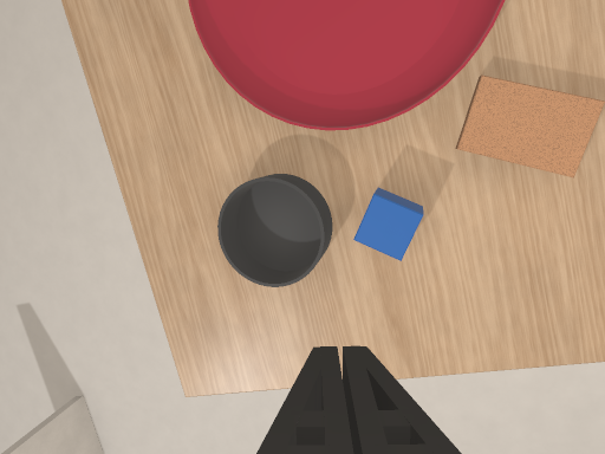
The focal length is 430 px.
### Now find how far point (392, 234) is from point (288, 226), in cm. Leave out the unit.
11.2

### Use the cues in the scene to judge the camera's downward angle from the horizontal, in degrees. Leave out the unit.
71

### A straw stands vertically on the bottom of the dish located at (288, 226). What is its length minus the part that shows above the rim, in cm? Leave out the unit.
3.9

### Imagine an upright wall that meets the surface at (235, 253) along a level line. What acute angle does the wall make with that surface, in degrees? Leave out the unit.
1

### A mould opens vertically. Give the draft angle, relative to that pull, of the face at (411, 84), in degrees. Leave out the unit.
69

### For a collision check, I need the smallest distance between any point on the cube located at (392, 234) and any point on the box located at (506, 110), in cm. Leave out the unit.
5.8

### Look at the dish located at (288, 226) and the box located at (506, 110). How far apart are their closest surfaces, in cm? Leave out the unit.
12.6

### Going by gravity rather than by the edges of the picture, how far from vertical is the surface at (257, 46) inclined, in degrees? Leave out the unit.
89

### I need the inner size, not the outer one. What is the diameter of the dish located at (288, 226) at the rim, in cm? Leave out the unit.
9.7

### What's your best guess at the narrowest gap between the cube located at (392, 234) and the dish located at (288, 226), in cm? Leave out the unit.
2.6

